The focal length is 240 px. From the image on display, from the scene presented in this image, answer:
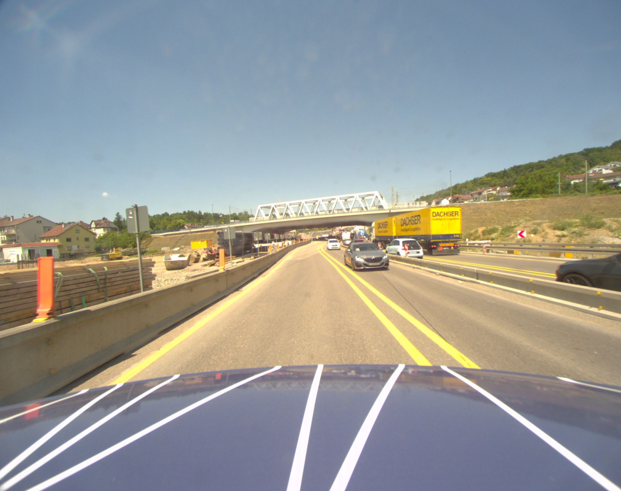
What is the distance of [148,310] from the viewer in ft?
14.1

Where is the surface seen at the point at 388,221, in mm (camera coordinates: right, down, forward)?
(9581, -2880, 28728)

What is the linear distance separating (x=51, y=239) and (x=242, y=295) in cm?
10748

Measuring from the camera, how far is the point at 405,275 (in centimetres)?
1059

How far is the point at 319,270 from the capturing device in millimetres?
13954

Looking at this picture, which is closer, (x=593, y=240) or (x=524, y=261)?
(x=524, y=261)

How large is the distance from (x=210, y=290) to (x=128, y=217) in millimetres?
2755

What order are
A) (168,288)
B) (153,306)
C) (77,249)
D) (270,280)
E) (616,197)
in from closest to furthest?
1. (153,306)
2. (270,280)
3. (168,288)
4. (616,197)
5. (77,249)

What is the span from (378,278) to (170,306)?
7.57m

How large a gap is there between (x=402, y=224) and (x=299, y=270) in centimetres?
1470

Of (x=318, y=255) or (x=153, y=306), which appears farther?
(x=318, y=255)

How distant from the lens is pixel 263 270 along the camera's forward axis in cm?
1384

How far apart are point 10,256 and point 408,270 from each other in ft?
240

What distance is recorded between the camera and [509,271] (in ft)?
33.5

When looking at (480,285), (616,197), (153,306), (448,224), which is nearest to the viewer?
(153,306)

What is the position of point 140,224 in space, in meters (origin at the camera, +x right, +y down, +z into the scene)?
(-3.28, -0.41, 4.81)

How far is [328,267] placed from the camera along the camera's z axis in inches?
595

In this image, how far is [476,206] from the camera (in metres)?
49.9

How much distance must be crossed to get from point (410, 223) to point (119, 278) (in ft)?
71.1

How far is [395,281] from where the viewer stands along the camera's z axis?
29.9 ft

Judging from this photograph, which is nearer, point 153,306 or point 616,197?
point 153,306

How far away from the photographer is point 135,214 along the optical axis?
4806 millimetres

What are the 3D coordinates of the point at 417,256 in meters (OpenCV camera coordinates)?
(6.98, 0.72, 15.14)
